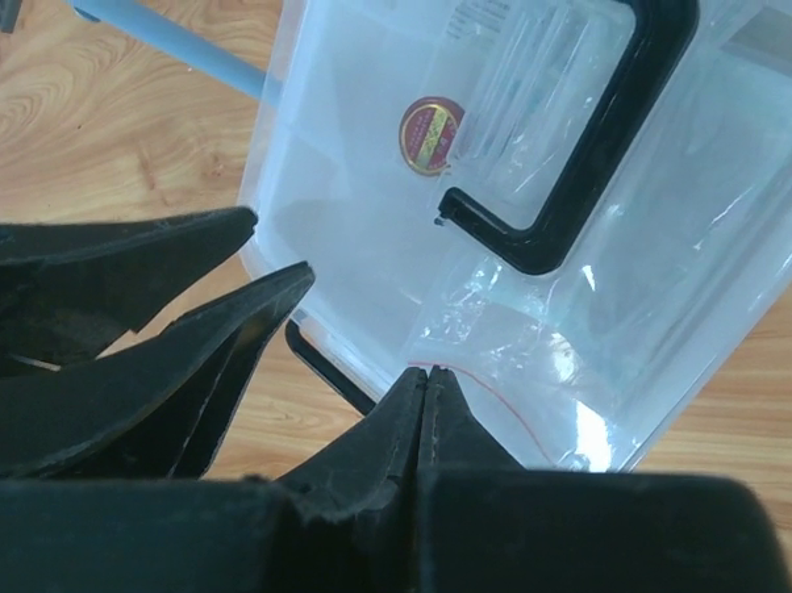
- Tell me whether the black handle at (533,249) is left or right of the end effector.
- Right.
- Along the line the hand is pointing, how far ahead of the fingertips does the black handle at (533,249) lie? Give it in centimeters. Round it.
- Approximately 3 cm.
